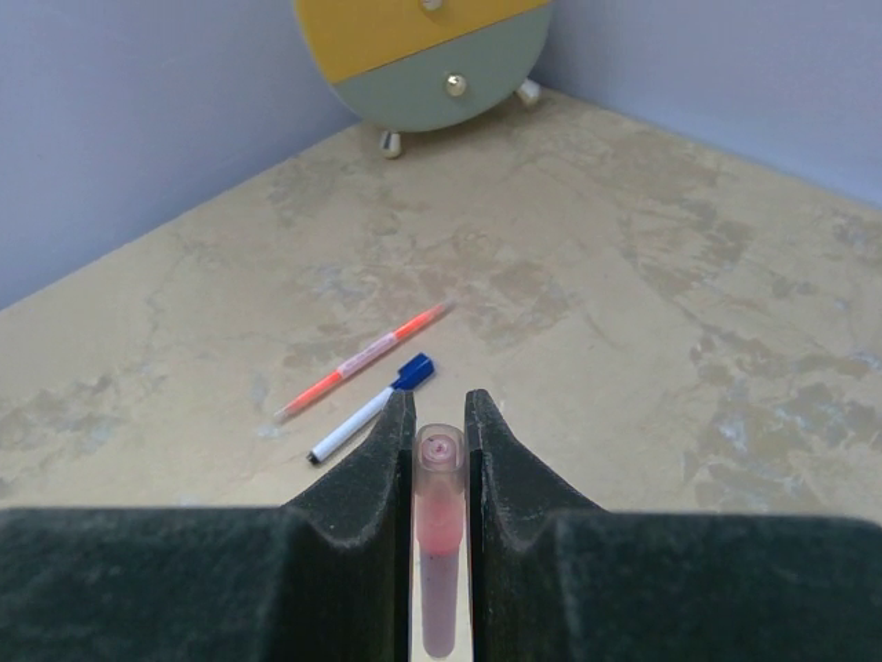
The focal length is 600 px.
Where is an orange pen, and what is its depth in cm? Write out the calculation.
Position in the image: (426, 317)
Edge pixels: (276, 417), (448, 301)
Size in the image = sqrt((448 - 276)**2 + (417 - 301)**2) = 207 px
Actual size ~ 15.2 cm
Depth = focal length * actual size / size in the image = 600 * 15.2 / 207 = 44.1 cm
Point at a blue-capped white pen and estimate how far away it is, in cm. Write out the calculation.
Position in the image: (414, 373)
Edge pixels: (309, 459), (429, 360)
Size in the image = sqrt((429 - 309)**2 + (459 - 360)**2) = 156 px
Actual size ~ 10.2 cm
Depth = focal length * actual size / size in the image = 600 * 10.2 / 156 = 39.2 cm
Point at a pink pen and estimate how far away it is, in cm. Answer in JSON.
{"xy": [438, 448], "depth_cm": 12.6}
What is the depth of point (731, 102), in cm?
53.1
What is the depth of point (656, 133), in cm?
56.8
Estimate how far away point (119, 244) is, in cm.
63.6
